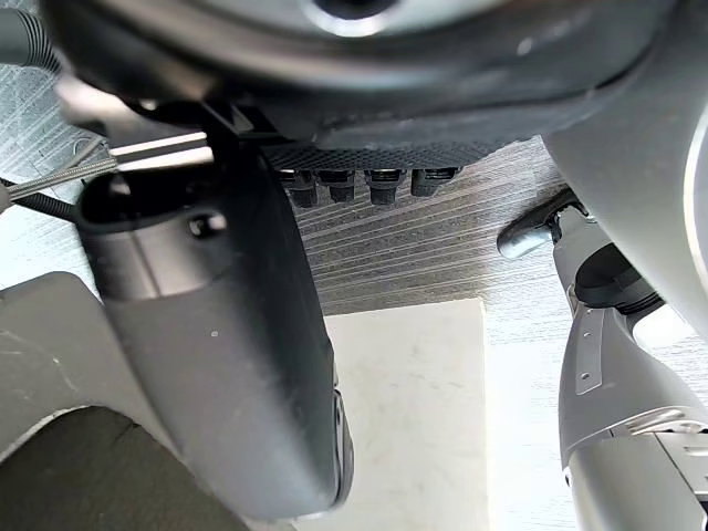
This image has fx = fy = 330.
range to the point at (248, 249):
53 mm
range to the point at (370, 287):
845 mm
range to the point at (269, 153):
65 mm
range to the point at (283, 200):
68 mm
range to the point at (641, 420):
280 mm
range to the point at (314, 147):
65 mm
